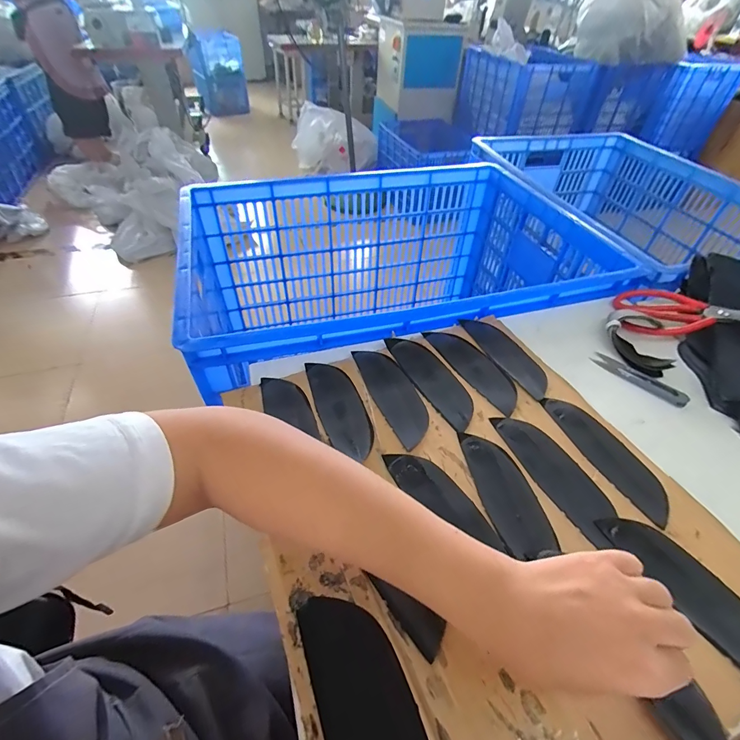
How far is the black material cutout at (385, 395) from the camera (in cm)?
41.9
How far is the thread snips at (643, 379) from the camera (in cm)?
45.2
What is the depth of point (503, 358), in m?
0.468
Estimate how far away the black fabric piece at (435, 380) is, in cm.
43.6
